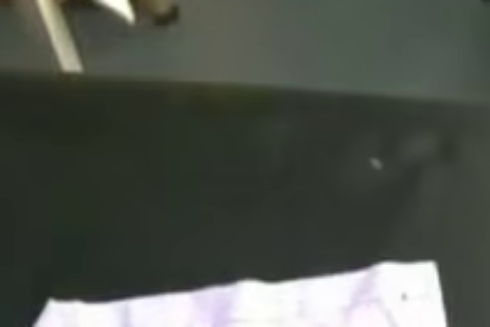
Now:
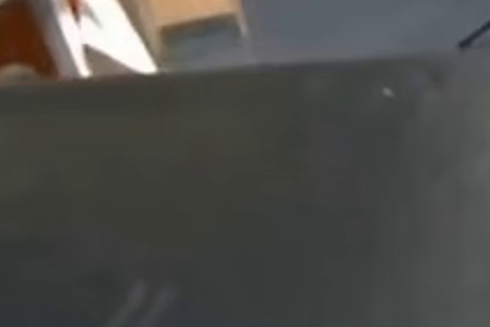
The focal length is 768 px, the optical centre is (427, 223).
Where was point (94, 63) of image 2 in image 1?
out of view
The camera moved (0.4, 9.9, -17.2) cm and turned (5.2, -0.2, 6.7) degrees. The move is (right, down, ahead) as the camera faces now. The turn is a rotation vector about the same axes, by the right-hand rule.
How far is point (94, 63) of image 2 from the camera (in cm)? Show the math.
Same point in image 1: out of view, so can't triangulate
Depth ≈ 129.0 cm
